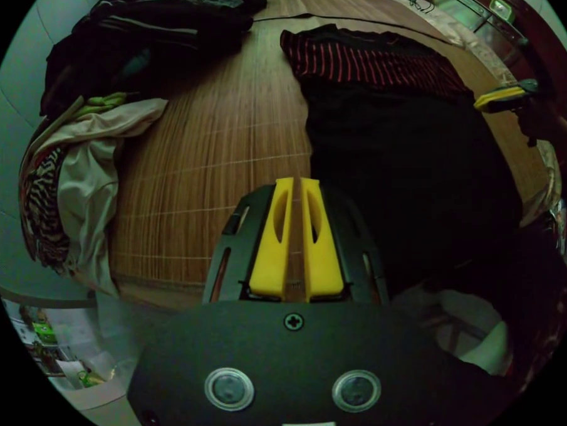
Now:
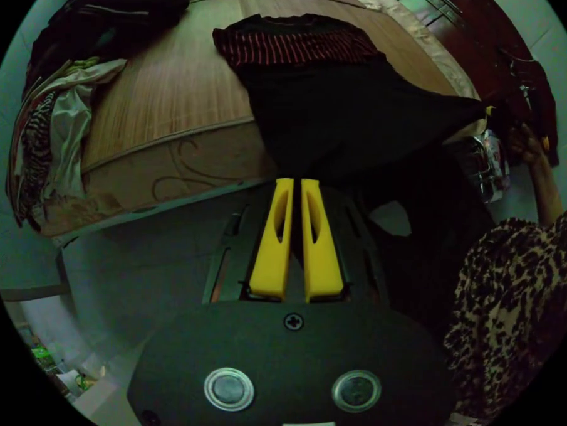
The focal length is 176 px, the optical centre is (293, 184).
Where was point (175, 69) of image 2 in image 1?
[241, 128]
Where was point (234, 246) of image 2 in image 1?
on the gripper
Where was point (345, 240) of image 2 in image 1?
on the gripper
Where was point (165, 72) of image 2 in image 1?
[224, 130]
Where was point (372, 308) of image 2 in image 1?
on the gripper
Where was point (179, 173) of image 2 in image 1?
hidden
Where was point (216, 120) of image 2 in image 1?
hidden
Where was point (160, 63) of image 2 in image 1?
[215, 108]
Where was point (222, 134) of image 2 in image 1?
hidden
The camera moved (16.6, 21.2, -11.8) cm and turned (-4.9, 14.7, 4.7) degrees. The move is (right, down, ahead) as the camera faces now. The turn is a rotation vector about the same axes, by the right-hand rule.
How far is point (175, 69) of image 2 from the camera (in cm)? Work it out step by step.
Match in image 1: (241, 128)
Lens distortion: too large to triangulate
Depth by eye: about 36.5 cm
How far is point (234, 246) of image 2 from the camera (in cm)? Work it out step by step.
Match in image 1: it moves with the camera, so can't triangulate
Depth by eye: about 7.5 cm
